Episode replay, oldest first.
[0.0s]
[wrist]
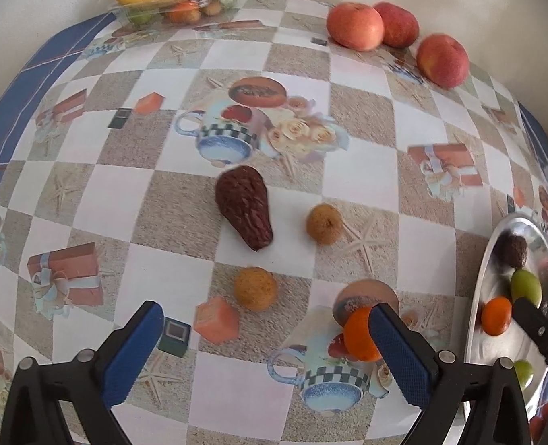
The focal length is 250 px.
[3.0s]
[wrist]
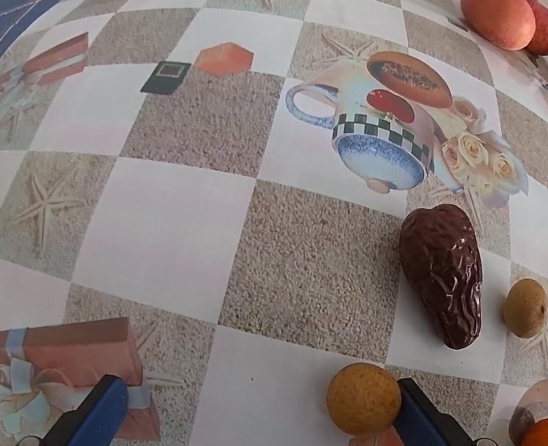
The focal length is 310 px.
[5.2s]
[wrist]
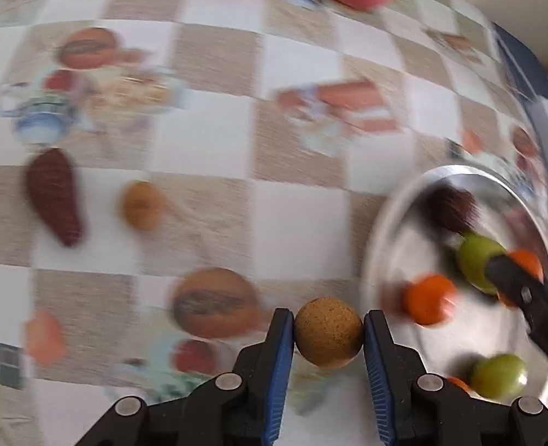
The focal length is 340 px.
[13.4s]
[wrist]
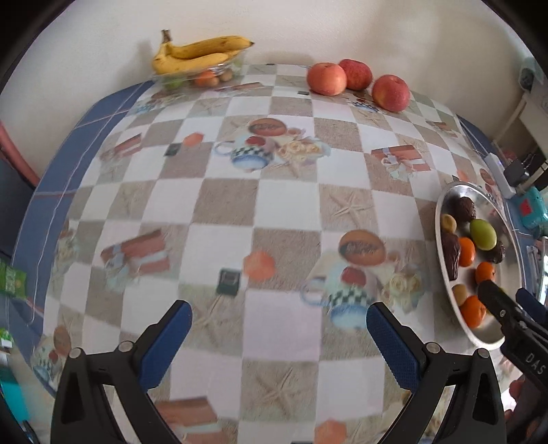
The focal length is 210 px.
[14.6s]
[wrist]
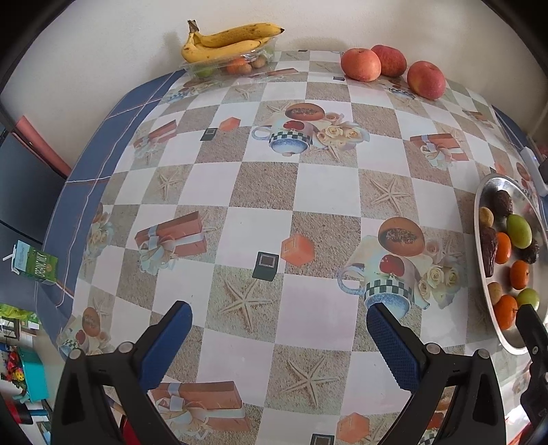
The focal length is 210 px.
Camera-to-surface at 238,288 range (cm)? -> 18.6 cm
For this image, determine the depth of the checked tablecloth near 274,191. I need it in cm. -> 21.5 cm
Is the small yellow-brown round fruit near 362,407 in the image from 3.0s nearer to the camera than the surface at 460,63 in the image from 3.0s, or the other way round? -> The small yellow-brown round fruit near 362,407 in the image from 3.0s
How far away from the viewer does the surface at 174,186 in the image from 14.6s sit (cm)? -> 23.7 cm
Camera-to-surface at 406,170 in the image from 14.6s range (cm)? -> 20.5 cm
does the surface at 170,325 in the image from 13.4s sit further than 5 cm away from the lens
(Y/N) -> Y
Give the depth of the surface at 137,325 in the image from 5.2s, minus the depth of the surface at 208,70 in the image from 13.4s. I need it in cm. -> -11.7 cm
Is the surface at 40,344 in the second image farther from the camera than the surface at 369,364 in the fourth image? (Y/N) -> N
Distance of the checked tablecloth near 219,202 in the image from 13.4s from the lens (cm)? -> 22.0 cm
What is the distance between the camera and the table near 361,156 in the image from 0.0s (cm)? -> 19.5 cm
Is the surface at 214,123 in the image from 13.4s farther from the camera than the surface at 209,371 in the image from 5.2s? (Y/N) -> Y
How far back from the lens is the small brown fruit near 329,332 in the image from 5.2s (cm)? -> 10.7 cm
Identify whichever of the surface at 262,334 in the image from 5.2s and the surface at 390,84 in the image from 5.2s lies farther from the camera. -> The surface at 390,84 in the image from 5.2s
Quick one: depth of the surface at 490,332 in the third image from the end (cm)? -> 23.6 cm
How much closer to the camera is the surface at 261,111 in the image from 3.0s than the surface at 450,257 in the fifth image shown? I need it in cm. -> 2.3 cm
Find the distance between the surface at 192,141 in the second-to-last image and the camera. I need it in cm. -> 25.5 cm
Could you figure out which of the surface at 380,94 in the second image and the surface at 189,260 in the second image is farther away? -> The surface at 380,94 in the second image
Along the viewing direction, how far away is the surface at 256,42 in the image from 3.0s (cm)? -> 16.1 cm
